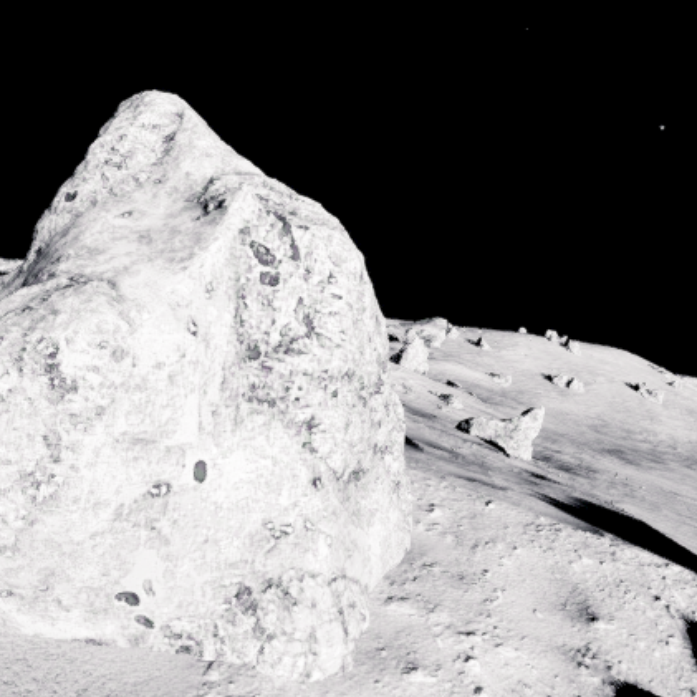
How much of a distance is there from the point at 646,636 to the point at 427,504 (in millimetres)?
1497

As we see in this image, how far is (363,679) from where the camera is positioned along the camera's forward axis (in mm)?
2276

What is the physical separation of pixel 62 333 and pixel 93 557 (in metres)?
0.88

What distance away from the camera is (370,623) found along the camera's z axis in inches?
103

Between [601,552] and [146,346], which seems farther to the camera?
[601,552]

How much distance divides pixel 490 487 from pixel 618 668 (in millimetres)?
2268

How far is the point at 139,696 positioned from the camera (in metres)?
1.94

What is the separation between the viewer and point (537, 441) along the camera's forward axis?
40.1 m

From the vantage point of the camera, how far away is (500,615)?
2923 millimetres

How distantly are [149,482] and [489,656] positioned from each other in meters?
1.87

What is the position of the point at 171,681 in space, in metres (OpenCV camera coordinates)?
(-0.71, 1.34, 2.03)

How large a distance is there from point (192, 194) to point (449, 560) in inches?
104

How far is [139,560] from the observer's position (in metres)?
2.05

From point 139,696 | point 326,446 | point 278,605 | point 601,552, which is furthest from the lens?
point 601,552

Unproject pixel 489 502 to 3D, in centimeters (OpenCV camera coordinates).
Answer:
(110, 122, 420)

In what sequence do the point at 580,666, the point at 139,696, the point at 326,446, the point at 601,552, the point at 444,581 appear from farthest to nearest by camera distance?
the point at 601,552
the point at 444,581
the point at 580,666
the point at 326,446
the point at 139,696

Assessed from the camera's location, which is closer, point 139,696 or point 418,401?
point 139,696

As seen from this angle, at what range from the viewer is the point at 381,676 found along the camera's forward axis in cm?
232

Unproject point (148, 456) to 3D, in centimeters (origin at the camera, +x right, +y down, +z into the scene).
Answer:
(-77, 41, 196)

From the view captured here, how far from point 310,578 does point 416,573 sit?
3.30ft

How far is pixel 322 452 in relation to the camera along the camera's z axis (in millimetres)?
2497

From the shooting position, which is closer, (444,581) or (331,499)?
(331,499)

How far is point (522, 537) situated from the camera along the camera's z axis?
12.5 feet
